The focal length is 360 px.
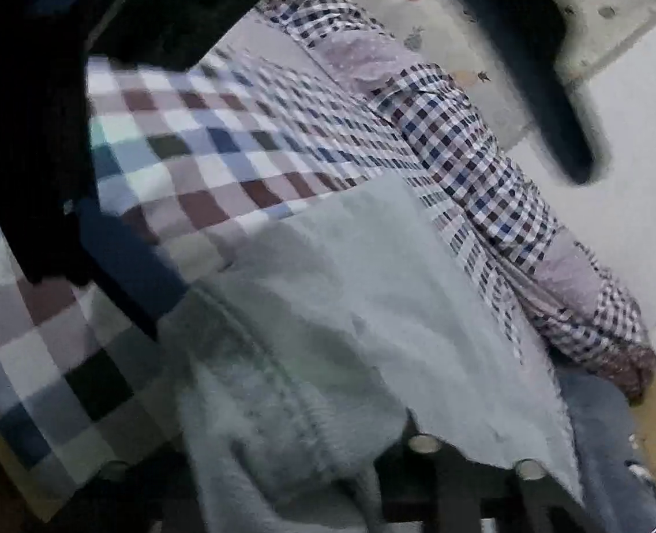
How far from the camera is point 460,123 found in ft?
2.934

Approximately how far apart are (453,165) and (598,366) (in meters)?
0.794

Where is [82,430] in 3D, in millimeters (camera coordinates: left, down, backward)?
(82, 54, -88)

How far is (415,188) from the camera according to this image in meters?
0.685

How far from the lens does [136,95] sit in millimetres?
191

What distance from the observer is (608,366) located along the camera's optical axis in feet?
2.777

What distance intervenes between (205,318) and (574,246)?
3.827ft

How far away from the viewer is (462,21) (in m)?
1.154

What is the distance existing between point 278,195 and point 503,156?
97.5cm

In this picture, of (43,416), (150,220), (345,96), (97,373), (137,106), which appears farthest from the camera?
(345,96)

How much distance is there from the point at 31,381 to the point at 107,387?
3.0 centimetres

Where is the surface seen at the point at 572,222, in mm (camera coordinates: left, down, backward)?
(-1004, -189, -1195)

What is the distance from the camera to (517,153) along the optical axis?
4.028ft

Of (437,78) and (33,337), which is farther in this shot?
(437,78)

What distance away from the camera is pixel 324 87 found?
680 millimetres

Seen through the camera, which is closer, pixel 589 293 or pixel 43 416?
pixel 43 416

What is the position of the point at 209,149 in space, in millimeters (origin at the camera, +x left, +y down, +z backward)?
(77, -77, -215)

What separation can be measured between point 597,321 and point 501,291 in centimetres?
42.9

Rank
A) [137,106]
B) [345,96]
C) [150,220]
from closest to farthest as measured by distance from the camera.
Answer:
[150,220]
[137,106]
[345,96]

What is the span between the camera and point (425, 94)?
87.7cm

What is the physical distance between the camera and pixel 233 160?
0.750ft

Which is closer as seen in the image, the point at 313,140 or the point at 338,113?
the point at 313,140

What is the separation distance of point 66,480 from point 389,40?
1.173 meters
